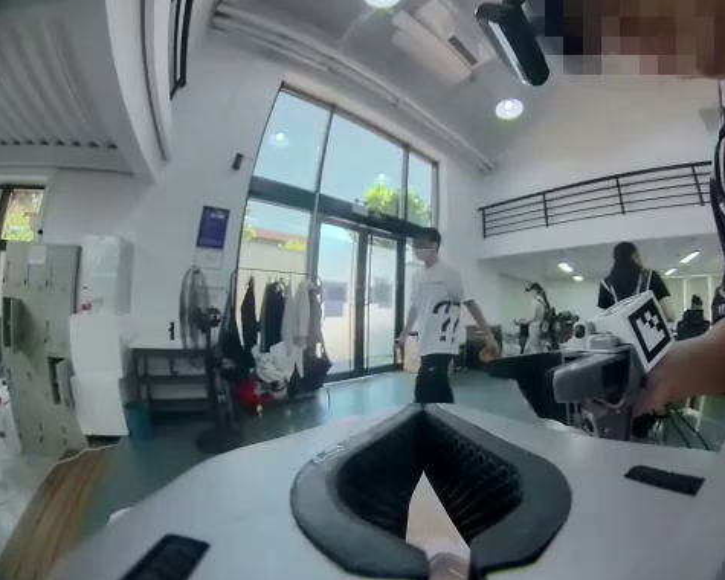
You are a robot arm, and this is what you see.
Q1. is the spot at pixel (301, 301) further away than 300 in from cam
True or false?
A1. False

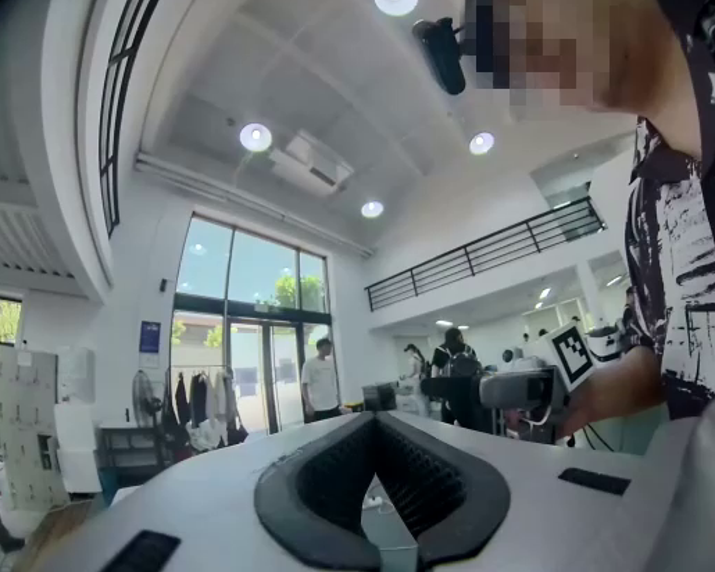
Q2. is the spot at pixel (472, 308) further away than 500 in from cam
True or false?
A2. False

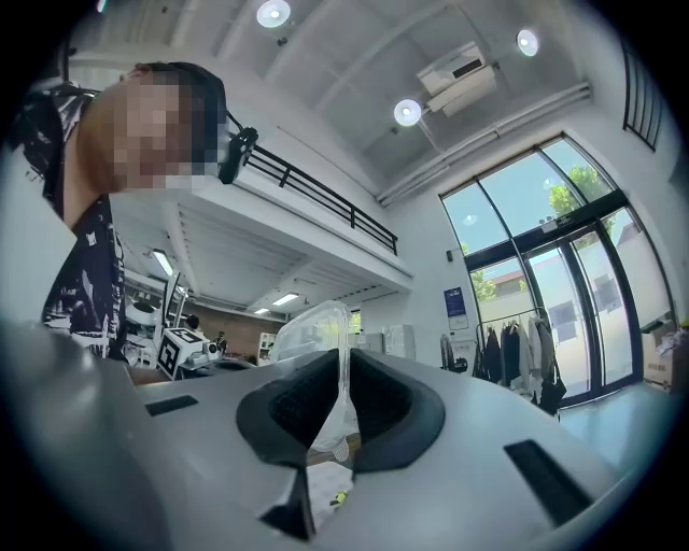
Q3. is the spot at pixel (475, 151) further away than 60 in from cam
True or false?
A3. True

